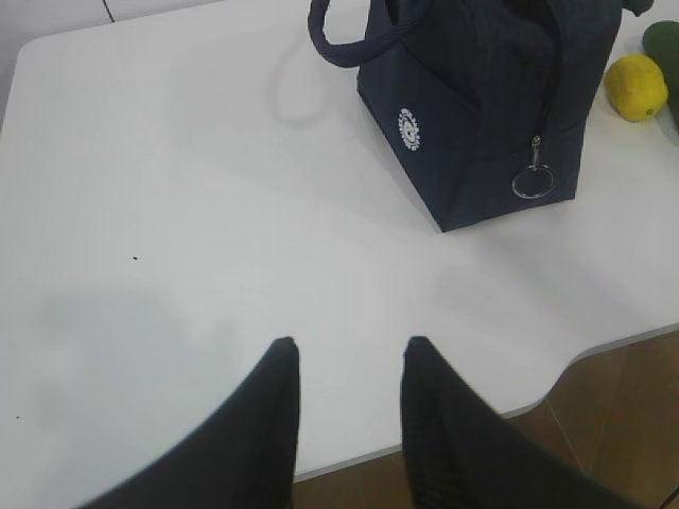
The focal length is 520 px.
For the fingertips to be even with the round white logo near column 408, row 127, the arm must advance 33.2 centimeters.
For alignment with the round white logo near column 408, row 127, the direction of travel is right.
